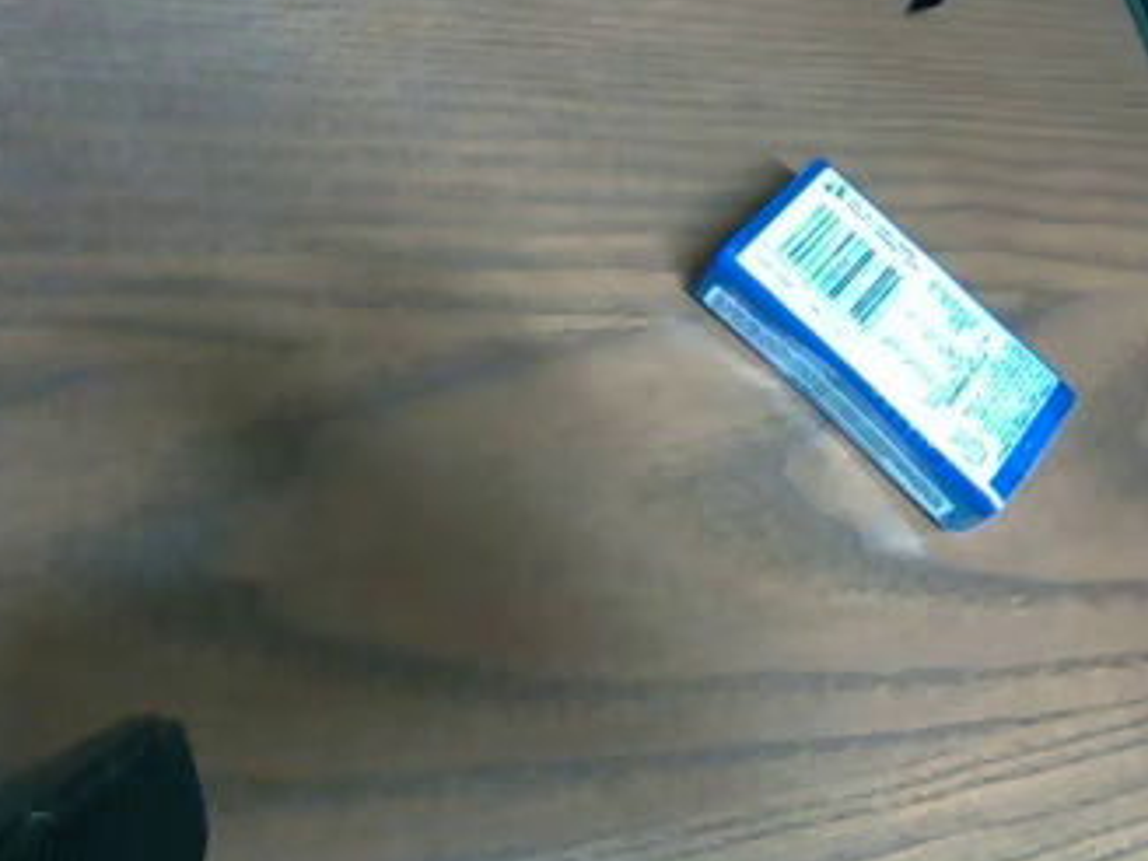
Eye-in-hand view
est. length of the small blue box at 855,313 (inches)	3
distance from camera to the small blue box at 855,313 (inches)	9
